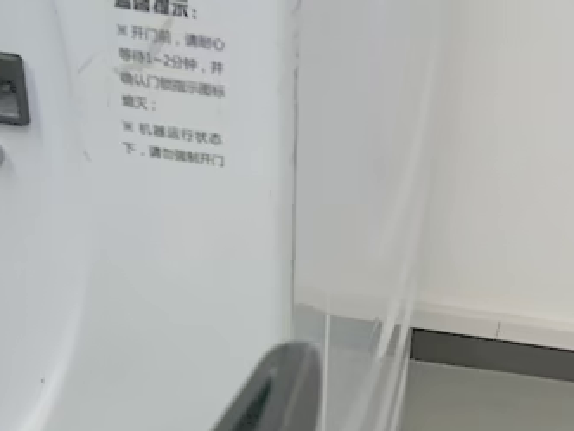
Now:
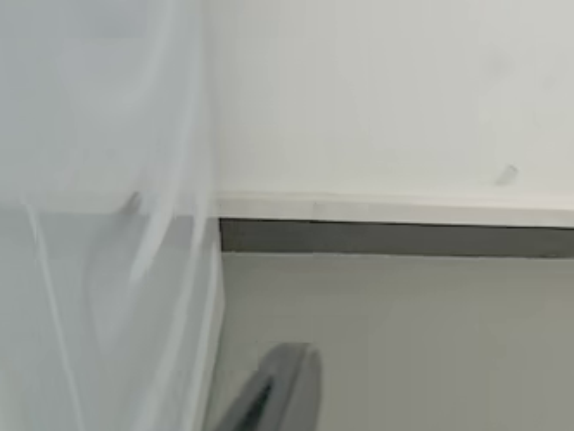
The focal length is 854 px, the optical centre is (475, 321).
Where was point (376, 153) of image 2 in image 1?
[564, 282]
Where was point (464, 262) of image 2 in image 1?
out of view
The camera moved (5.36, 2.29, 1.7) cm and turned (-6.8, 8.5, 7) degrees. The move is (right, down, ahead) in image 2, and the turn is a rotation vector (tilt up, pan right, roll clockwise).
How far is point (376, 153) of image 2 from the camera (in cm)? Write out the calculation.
In image 1: (564, 282)
Lens distortion: small
Without the rotation = (564, 282) rotated by (6.8, -8.5, -7) degrees = (426, 177)
Parallax in x = 426 - 376 = 50 px
Pixels from centre = 426 - 475 = -49 px
Depth = (focal length × move right - pixels from centre × move ahead) / parallax = (854 × 5.36 - (-49) × 1.7) / 50 = (4577.44 - (-83.3)) / 50 = 4660.74 / 50 = 93.2 cm
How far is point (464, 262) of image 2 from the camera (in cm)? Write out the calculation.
In image 1: out of view, so can't triangulate
Estimated depth ≈ 100.6 cm
